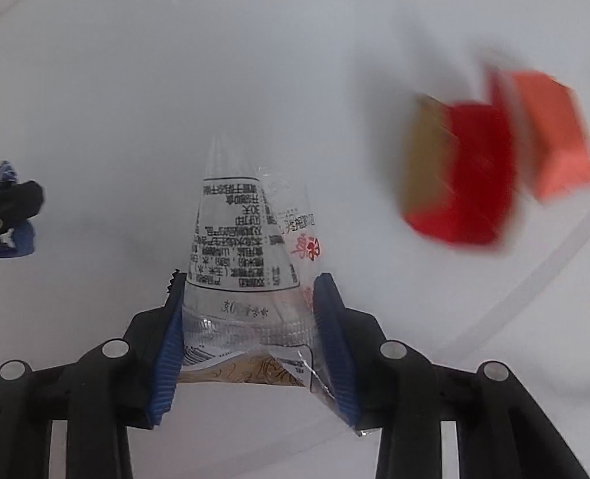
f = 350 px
depth to the surface at (487,239) (cm): 14.4
estimated depth of the surface at (435,96) (cm): 20.1
deeper object, the surface at (48,143) vs the surface at (56,360): surface at (48,143)
